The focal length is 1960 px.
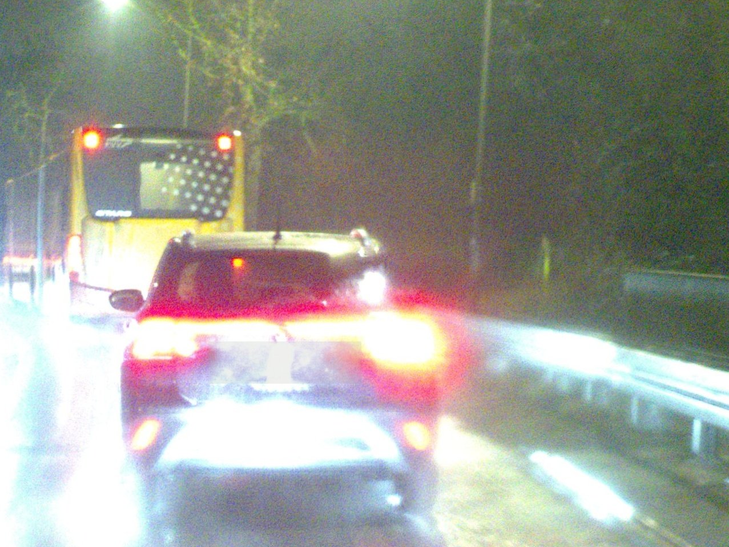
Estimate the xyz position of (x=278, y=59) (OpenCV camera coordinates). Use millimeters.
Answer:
(-1705, -4247, 39019)

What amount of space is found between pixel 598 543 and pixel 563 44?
16664mm

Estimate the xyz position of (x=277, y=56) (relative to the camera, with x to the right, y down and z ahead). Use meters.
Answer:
(-1.73, -4.29, 38.92)

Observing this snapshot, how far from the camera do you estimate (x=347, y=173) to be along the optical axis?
9474mm

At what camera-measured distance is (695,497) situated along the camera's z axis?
35.8ft

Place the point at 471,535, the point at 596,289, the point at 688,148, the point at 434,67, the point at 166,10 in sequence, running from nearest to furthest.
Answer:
the point at 471,535, the point at 688,148, the point at 596,289, the point at 166,10, the point at 434,67

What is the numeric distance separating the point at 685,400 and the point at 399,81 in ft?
137

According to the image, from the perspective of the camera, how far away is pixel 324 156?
9503 mm

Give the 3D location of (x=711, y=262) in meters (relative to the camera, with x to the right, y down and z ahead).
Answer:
(4.65, -0.14, 26.23)

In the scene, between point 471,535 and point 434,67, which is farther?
point 434,67

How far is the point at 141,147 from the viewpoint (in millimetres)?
26979

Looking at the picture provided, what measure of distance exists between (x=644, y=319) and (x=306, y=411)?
1524 centimetres

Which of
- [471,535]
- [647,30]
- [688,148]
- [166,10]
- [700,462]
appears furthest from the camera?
[166,10]

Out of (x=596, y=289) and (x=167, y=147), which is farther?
(x=596, y=289)

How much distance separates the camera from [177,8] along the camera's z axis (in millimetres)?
39695

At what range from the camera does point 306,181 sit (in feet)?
31.2

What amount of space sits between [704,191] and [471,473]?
637 inches

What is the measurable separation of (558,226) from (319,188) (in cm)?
2201

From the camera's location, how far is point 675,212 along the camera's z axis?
1170 inches

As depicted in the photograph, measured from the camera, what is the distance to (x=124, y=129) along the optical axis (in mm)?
26946

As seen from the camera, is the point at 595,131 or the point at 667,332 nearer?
the point at 667,332

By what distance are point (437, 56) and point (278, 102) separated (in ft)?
43.4

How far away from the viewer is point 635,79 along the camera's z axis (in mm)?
30588
